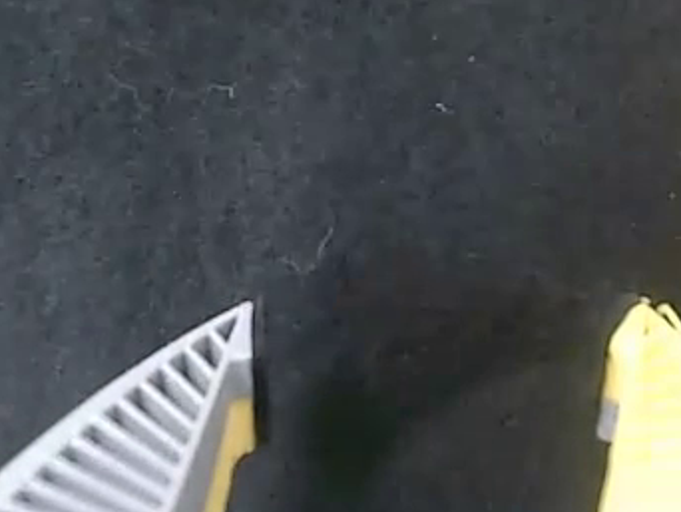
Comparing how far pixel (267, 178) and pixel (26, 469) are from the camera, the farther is pixel (267, 178).
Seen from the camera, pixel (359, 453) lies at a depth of 0.139m.
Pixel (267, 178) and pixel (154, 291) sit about 0.025m from each other.
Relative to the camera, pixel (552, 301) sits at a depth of 0.139m.
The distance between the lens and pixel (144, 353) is 0.139m.
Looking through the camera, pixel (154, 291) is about 0.140m away.
